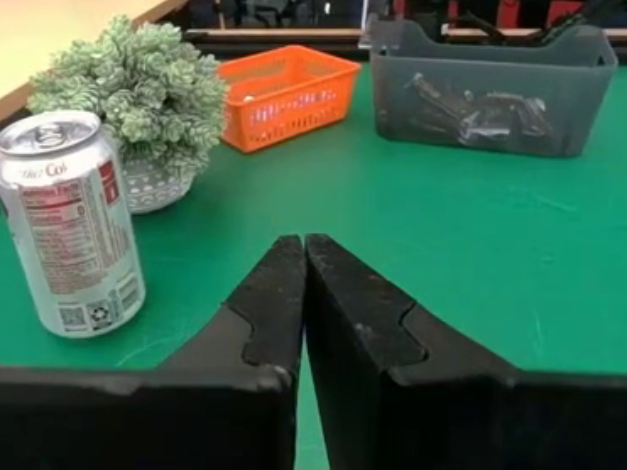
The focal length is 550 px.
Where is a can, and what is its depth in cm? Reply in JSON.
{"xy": [58, 181], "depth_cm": 26.9}
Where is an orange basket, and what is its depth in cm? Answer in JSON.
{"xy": [303, 100], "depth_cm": 52.3}
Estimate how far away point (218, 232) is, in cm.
40.8
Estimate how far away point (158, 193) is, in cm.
41.8
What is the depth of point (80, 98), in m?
0.355
